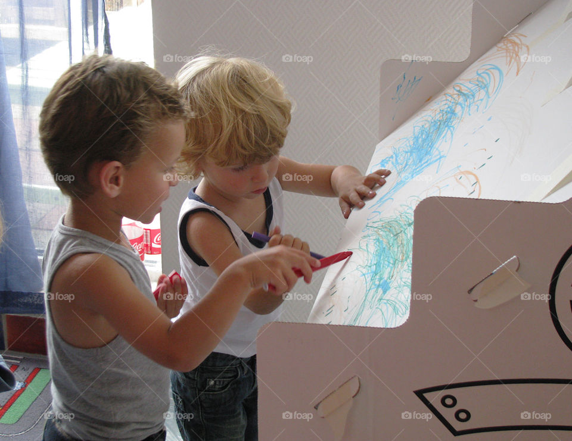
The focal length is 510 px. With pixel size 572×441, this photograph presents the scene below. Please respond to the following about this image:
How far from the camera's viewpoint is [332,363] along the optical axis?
477 mm

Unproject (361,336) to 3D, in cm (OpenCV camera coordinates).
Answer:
(7, 10, 46)

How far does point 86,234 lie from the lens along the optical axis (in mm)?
644

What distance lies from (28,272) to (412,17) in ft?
4.83

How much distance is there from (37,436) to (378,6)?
1464mm

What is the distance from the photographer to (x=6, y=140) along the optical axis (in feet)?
5.38

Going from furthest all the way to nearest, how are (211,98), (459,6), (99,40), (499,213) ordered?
1. (99,40)
2. (459,6)
3. (211,98)
4. (499,213)

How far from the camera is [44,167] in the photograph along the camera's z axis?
1678 millimetres

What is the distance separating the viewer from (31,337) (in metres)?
1.82

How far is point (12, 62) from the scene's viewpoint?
63.9 inches

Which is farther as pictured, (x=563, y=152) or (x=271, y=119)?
(x=271, y=119)

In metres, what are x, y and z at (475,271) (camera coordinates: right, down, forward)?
(0.16, 0.04, 0.44)

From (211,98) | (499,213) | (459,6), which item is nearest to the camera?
(499,213)

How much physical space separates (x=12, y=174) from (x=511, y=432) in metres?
1.66

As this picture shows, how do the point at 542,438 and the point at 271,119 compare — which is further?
the point at 271,119

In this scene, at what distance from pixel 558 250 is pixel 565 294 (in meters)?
0.04

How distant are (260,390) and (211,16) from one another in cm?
115

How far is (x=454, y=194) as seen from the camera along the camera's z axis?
61 centimetres

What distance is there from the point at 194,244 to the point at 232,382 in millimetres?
232

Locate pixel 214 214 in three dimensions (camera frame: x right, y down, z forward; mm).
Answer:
(-106, -9, 765)

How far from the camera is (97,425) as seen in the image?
66cm

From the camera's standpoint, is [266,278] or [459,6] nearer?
[266,278]

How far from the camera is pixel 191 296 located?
0.86 metres
